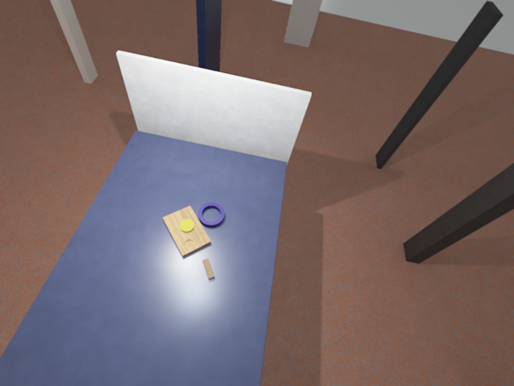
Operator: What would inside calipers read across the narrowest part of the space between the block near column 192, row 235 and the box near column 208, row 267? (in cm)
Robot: 4.8
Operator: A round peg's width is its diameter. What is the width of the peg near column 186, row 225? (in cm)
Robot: 5.2
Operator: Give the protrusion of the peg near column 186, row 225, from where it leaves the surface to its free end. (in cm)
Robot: 1.1
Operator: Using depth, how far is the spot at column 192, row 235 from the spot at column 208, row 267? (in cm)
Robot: 14.2
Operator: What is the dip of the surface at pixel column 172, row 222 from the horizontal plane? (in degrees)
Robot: 0
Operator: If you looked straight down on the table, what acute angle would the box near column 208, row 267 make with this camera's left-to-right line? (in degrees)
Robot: 66
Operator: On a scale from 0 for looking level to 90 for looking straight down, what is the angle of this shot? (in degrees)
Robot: 55
